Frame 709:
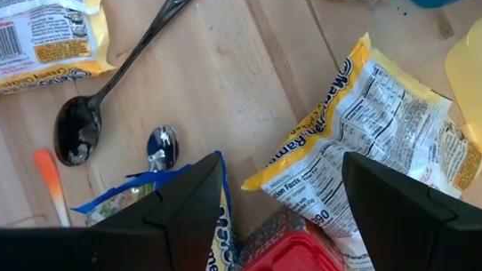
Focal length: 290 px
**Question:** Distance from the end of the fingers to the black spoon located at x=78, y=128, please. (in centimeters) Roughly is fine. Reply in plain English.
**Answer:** 21 cm.

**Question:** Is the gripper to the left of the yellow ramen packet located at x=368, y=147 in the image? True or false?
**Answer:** true

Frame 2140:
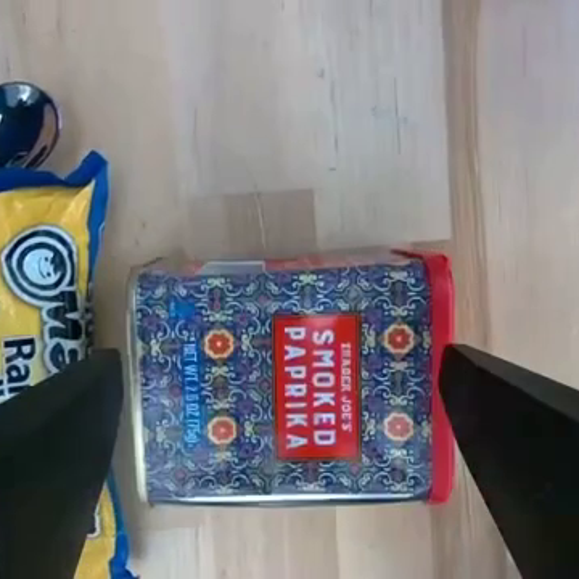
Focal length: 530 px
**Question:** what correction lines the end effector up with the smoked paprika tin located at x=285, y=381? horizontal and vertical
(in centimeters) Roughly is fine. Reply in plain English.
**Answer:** Shift 0 cm left and 1 cm down.

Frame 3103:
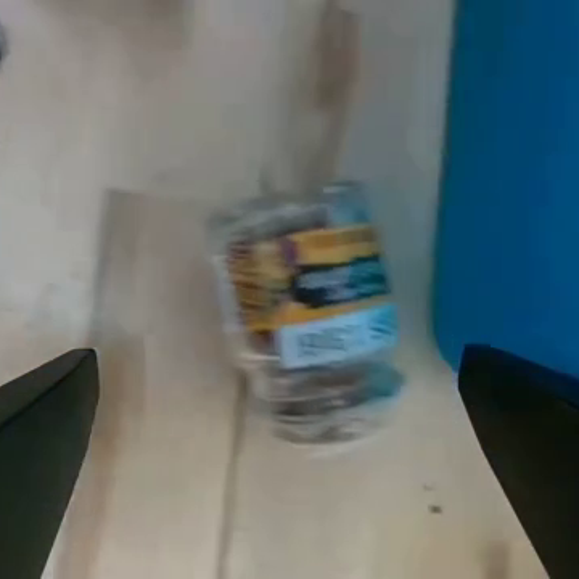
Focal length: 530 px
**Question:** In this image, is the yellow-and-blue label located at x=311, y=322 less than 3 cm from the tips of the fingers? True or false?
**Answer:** true

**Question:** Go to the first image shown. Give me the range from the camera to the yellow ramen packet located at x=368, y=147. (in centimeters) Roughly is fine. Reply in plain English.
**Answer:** That's 16 cm.

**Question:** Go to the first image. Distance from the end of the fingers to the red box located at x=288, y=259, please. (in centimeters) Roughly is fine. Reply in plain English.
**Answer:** 6 cm in a straight line.

